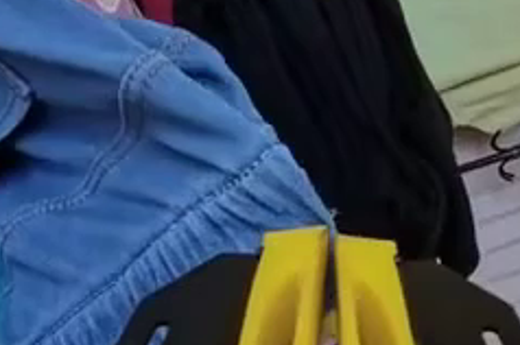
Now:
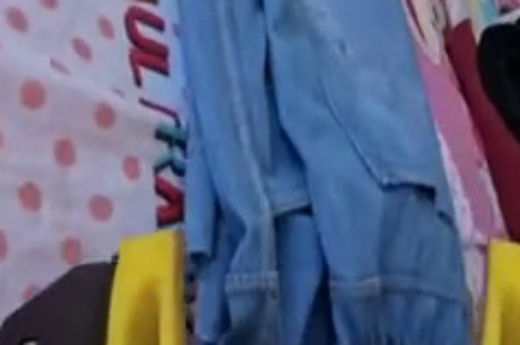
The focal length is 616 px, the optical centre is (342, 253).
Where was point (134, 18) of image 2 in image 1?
out of view
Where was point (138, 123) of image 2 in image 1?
out of view
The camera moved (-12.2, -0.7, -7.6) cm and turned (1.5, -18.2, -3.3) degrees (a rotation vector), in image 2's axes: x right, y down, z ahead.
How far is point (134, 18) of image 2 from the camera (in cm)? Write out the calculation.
In image 1: out of view, so can't triangulate
Depth ≈ 22.5 cm
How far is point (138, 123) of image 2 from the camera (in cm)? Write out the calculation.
In image 1: out of view, so can't triangulate
Depth ≈ 21.2 cm
